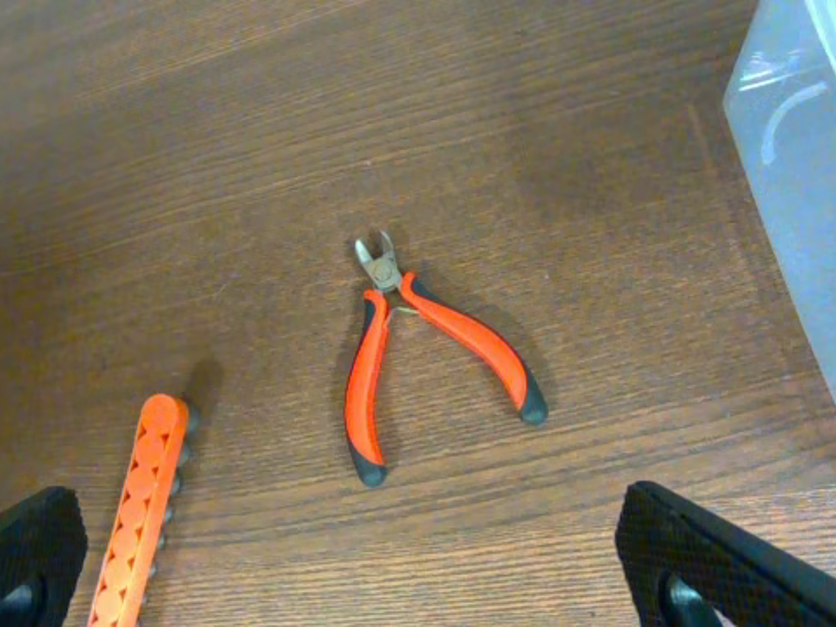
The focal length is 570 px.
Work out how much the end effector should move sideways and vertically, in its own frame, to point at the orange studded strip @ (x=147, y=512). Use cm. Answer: The sideways and vertical offset from the gripper's axis to the orange studded strip @ (x=147, y=512) is 8.9 centimetres to the left and 11.1 centimetres down.
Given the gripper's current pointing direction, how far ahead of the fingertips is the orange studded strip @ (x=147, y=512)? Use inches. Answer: The orange studded strip @ (x=147, y=512) is 4.3 inches ahead.
